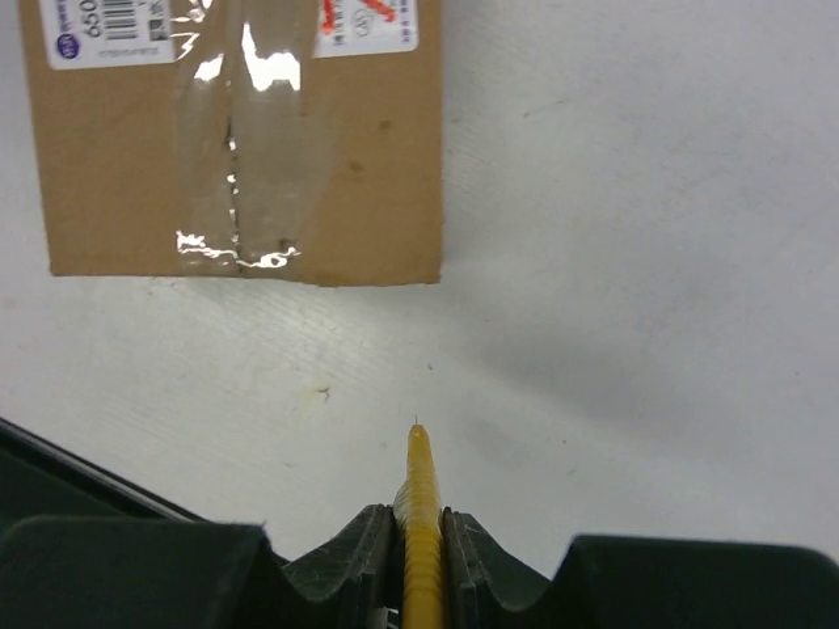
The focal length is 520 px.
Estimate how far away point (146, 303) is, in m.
0.285
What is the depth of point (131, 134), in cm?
16.7
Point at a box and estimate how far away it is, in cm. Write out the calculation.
Position in the image: (231, 138)
Endpoints: (36, 142), (439, 142)
Span in the image = 439 − 36 = 403 px
Real span ≈ 13.3 cm
Distance from the camera = focal length × real span / span in the image = 520 × 13.3 / 403 = 17.2 cm
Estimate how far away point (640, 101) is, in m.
0.248
